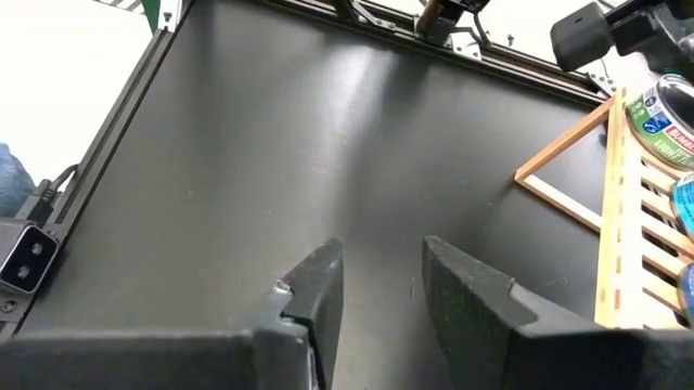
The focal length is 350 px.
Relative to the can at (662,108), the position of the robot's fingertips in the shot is lower.
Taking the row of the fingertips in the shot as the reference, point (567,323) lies below it.
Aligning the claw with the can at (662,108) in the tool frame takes 0.256 m to the right and 0.020 m up.
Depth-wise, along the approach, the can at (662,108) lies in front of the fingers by 0.205 m.
